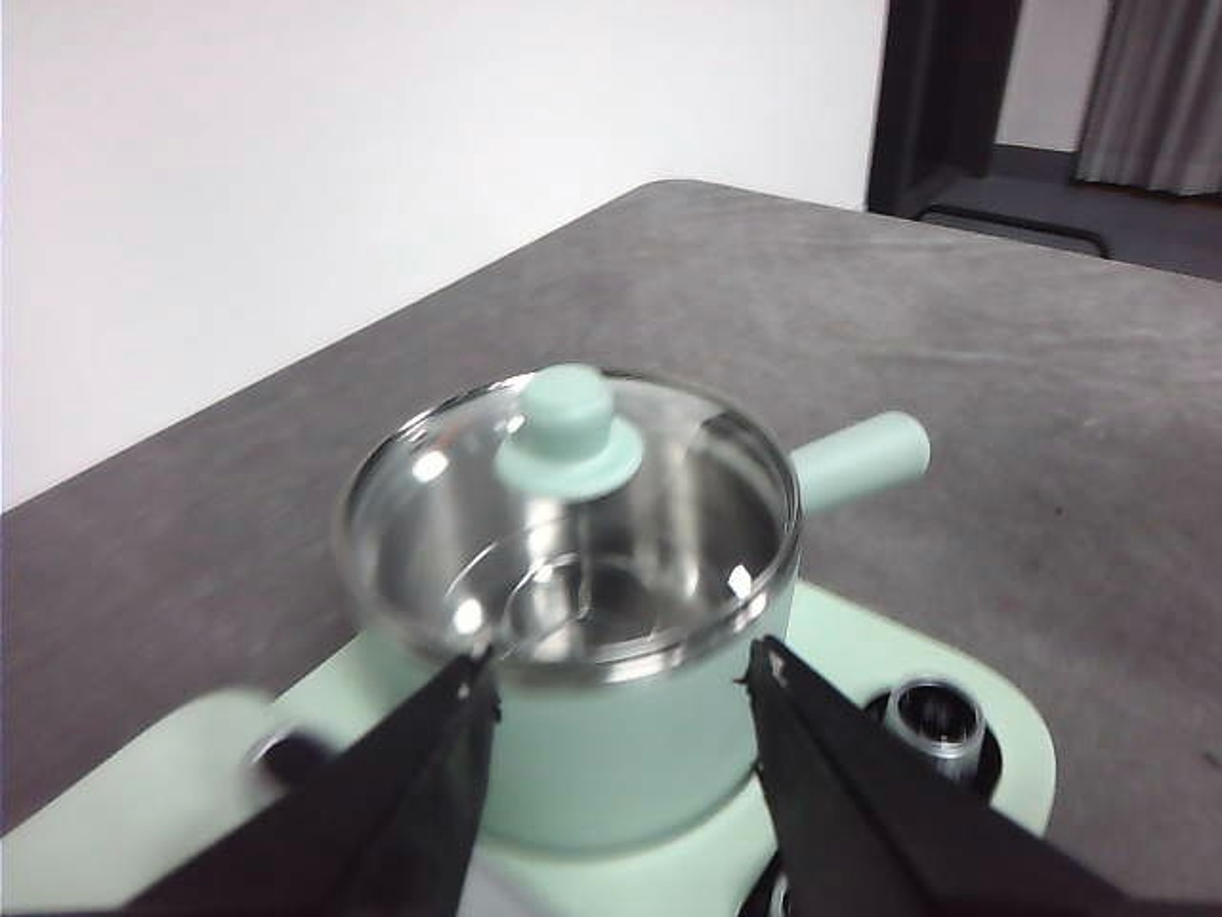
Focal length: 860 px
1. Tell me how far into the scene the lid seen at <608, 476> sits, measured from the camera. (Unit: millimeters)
285mm
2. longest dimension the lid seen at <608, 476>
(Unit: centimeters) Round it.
16cm
